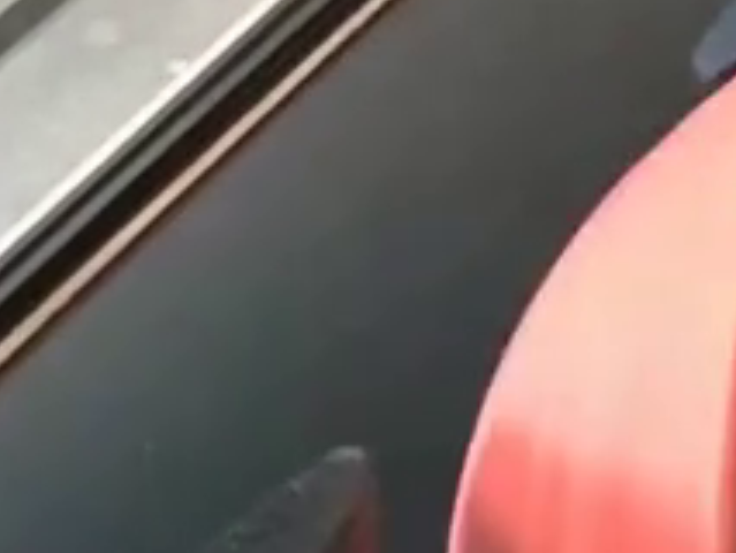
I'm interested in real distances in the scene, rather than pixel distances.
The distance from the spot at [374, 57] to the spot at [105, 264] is 0.148 metres.
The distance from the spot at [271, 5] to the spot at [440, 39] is 0.079 metres.
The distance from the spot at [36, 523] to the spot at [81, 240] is 0.121 metres.
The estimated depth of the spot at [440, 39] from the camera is 0.490 metres.
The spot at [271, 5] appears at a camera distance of 0.507 metres.
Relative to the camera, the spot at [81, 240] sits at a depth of 0.486 metres.
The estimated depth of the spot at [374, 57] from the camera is 0.496 metres.
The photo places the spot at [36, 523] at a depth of 0.441 metres.
